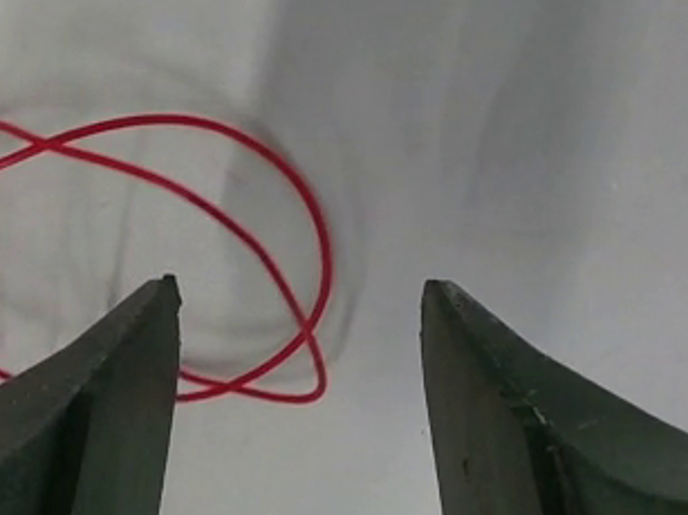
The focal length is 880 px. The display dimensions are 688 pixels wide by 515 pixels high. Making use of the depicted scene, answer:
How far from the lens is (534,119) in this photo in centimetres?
15.9

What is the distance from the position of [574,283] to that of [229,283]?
0.07 m

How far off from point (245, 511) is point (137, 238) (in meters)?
0.07

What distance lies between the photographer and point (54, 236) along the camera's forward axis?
0.608 feet

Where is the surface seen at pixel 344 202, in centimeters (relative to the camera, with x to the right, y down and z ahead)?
(-0.1, -1.1, 17.2)

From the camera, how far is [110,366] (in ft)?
0.33

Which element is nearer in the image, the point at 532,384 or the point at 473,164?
the point at 532,384

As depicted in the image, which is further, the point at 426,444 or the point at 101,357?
the point at 426,444

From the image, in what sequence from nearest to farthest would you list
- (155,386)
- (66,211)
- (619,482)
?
(619,482), (155,386), (66,211)

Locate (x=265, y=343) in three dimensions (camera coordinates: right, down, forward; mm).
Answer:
(-18, 18, 189)

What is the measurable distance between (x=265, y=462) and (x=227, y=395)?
0.76 inches

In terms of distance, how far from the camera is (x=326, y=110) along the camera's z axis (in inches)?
6.46

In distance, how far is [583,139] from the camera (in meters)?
0.16

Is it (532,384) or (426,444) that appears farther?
(426,444)

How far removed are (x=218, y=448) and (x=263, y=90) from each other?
0.285 feet

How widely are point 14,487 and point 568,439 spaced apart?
1.86 inches

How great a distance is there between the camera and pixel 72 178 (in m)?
0.18

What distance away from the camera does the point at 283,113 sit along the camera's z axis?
165 millimetres

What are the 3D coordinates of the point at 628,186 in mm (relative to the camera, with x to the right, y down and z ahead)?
(52, -13, 163)

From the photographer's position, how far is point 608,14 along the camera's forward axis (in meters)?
0.15

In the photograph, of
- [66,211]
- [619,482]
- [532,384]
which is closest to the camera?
[619,482]

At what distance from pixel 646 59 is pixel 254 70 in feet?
0.23

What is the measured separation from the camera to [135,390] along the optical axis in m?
0.11
